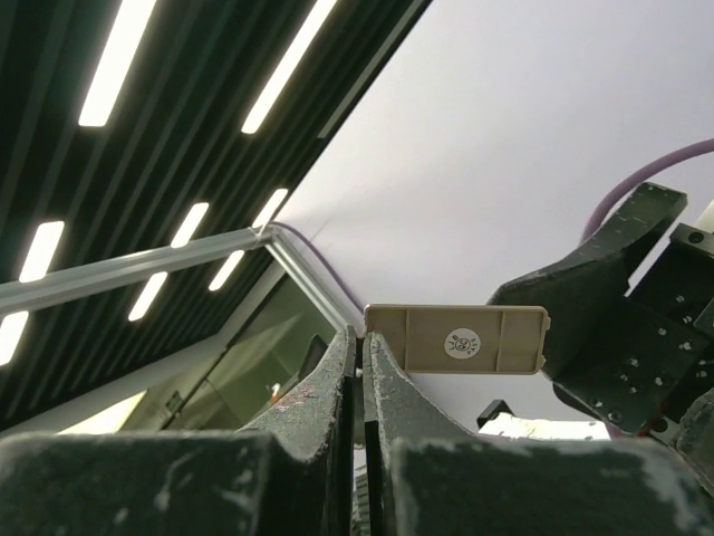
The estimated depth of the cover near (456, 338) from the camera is 0.5 feet.
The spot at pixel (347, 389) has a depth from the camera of 0.3 feet.
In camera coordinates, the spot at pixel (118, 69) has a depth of 5.8 feet.
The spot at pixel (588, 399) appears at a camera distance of 0.7 feet.
